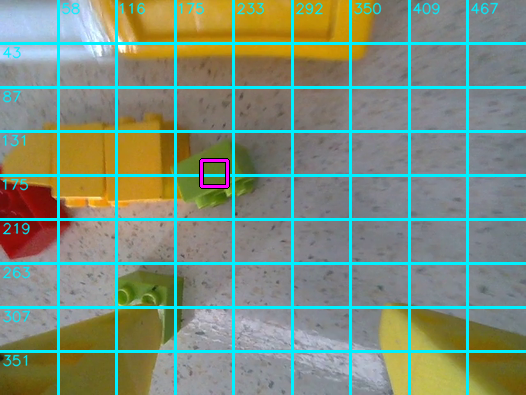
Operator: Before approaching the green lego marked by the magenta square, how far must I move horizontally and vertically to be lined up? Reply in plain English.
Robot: 25 millimeters to the left and 18 millimeters up in the gripper's own frame.
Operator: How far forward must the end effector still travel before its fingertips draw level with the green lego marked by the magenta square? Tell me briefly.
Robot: That'd be 70 millimeters.
